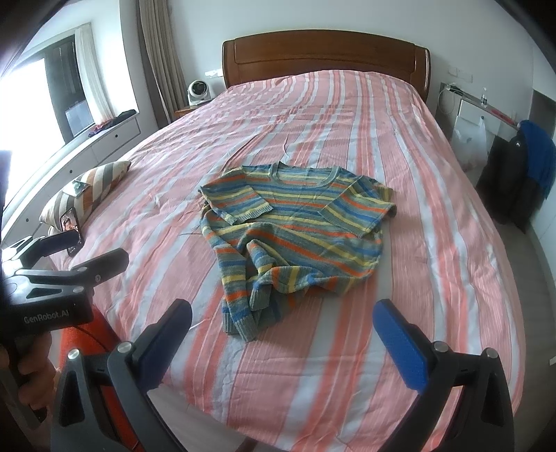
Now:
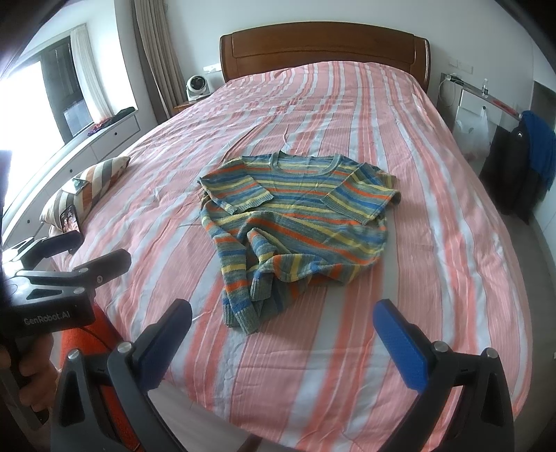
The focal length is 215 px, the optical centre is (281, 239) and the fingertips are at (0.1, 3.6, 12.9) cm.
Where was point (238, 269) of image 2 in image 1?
[238, 280]
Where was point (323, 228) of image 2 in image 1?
[320, 240]
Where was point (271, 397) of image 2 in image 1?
[268, 401]
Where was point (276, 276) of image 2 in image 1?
[274, 288]
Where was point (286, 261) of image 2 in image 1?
[284, 273]
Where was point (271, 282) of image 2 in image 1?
[270, 292]
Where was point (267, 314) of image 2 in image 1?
[264, 323]
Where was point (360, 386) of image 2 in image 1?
[353, 392]
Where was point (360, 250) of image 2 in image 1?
[356, 262]
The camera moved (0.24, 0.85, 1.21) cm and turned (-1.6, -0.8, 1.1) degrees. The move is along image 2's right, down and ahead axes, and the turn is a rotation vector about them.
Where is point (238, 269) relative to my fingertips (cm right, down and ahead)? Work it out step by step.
Match in image 1: (238, 280)
Lens distortion: small
Corrected for the turn = (238, 280) rotated by (1.6, 0.8, -1.1) degrees = (242, 274)
Shift in y = 274 - 269 = 5 px, too small to triangulate
Estimated depth ~ 27.7 cm
Right of the camera = (x - centre x) * depth / focal length = (238 - 281) * 27.7 / 215 = -5.5 cm
Down from the camera = (y - centre y) * depth / focal length = (269 - 239) * 27.7 / 215 = 3.9 cm
From the fingertips = (right, down, depth) - fingertips = (-5.5, 3.9, 27.7) - (0.1, 3.6, 12.9) = (-5.6, 0.3, 14.8) cm
Between the fingers? no
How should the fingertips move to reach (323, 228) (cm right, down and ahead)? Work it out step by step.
Match in image 1: (320, 240)
Lens distortion: small
Corrected for the turn = (320, 240) rotated by (1.6, 0.8, -1.1) degrees = (323, 233)
Shift in y = 233 - 228 = 5 px, too small to triangulate
Estimated depth ~ 34.2 cm
Right of the camera = (x - centre x) * depth / focal length = (323 - 281) * 34.2 / 215 = 6.7 cm
Down from the camera = (y - centre y) * depth / focal length = (228 - 239) * 34.2 / 215 = -1.7 cm
From the fingertips = (right, down, depth) - fingertips = (6.7, -1.7, 34.2) - (0.1, 3.6, 12.9) = (6.6, -5.3, 21.3) cm
Between the fingers? no
